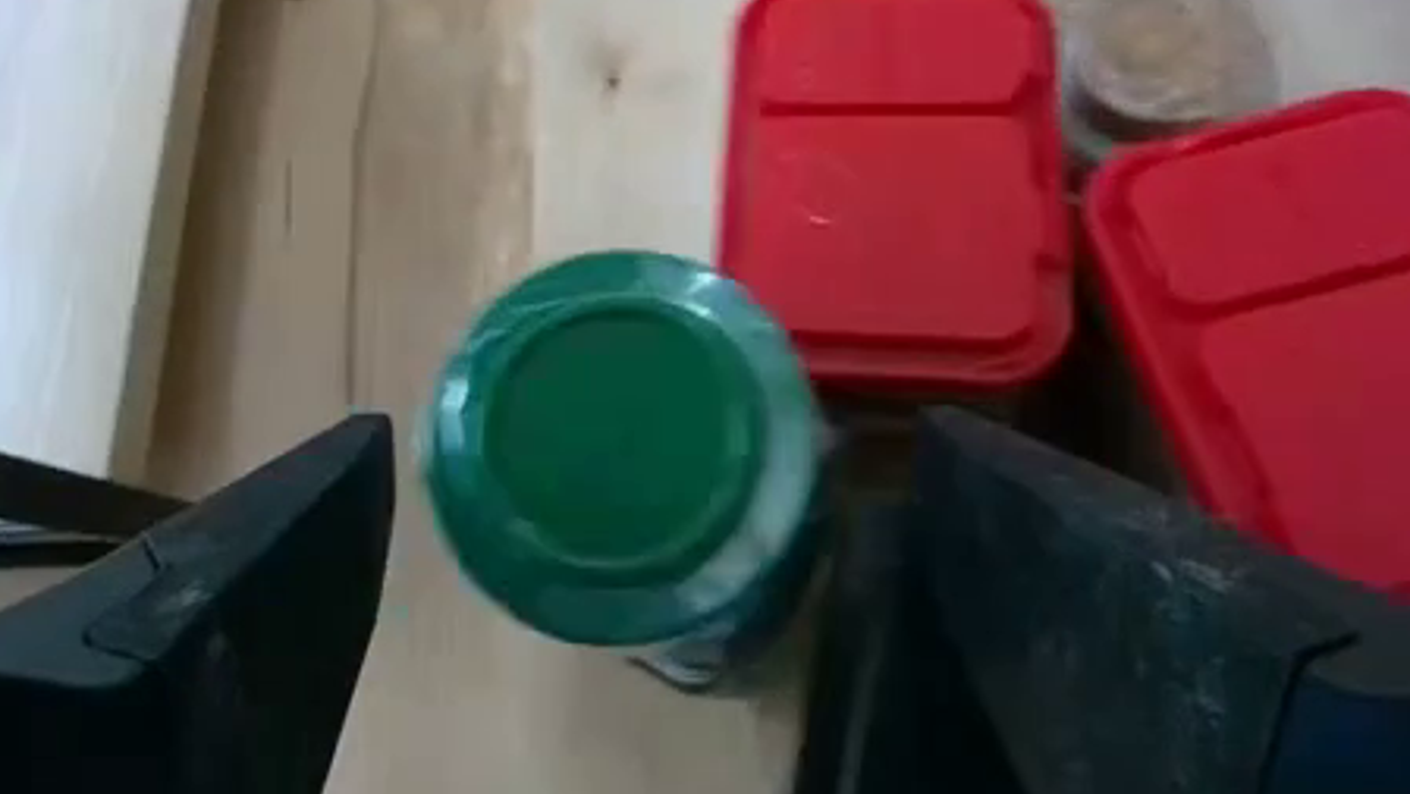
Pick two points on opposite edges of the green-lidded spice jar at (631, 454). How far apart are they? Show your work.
True size ≈ 4.0 cm
Edge pixels: (562, 638), (703, 266)
Size in pixels = √((703 - 562)² + (638 - 266)²) = 398 px
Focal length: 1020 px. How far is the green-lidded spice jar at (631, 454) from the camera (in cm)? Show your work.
Depth = focal length × true size / size in pixels = 1020 × 4.0 / 398 = 10.3 cm
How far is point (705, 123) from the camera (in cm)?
24.7
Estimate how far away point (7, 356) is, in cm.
21.2
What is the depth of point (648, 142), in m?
0.25
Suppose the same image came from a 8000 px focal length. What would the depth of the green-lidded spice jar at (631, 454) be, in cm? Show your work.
Depth = focal length × true size / size in pixels = 8000 × 4.0 / 398 = 80.4 cm
